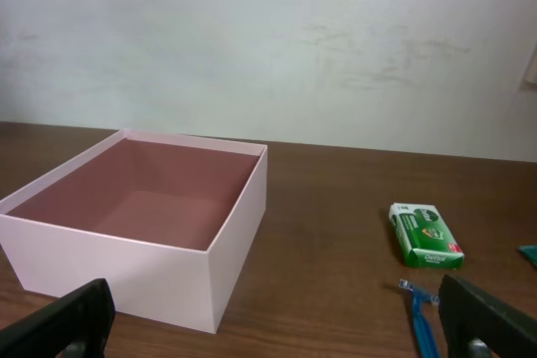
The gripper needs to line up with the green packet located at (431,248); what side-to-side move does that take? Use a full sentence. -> Taken left-right from the claw, the green packet located at (431,248) is located 0.169 m to the right.
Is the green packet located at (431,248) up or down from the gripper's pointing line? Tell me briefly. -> Move down.
